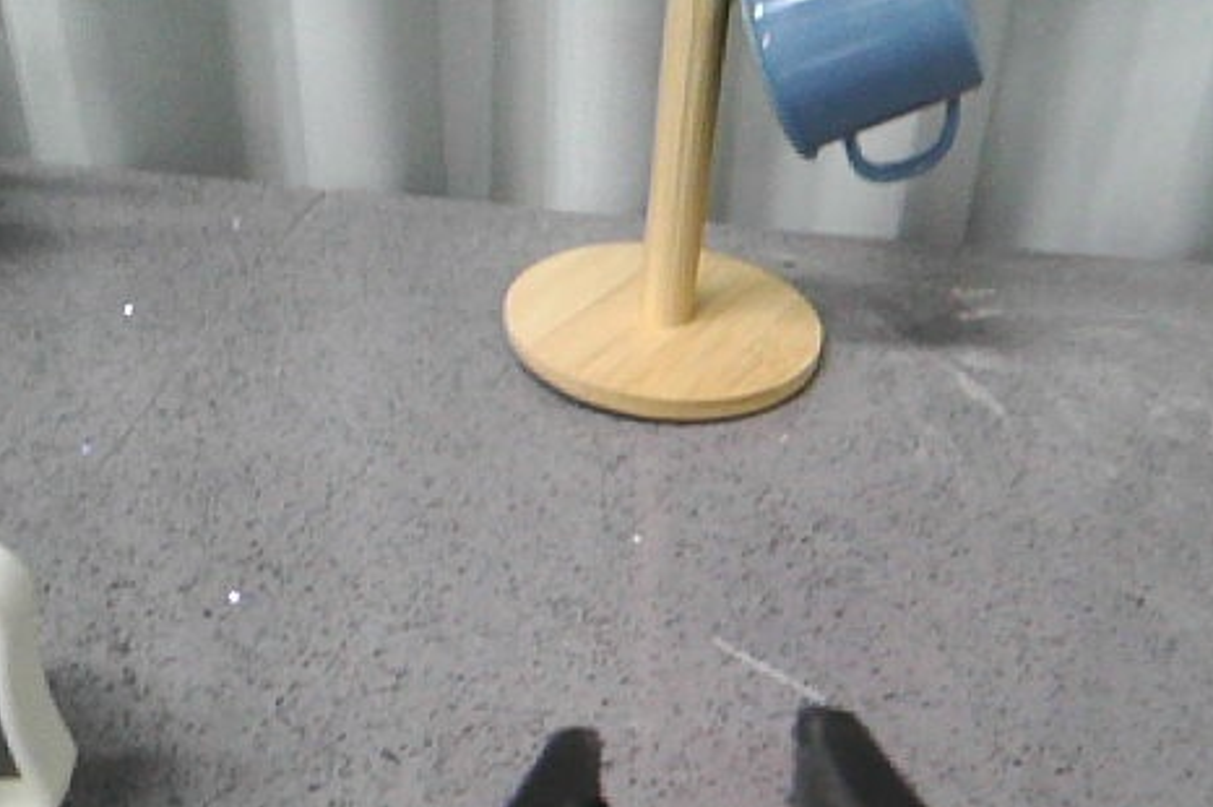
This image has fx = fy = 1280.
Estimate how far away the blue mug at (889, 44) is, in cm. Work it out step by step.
Physical size: about 6.8 cm
Edge pixels: (765, 89), (971, 15)
Size in pixels = sqrt((971 - 765)^2 + (89 - 15)^2) = 219 px
Distance from the camera = focal length * physical size / size in pixels = 1280 * 6.8 / 219 = 39.7 cm
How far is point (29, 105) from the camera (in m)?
0.618
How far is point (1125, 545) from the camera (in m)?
0.424
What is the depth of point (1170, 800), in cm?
33.1
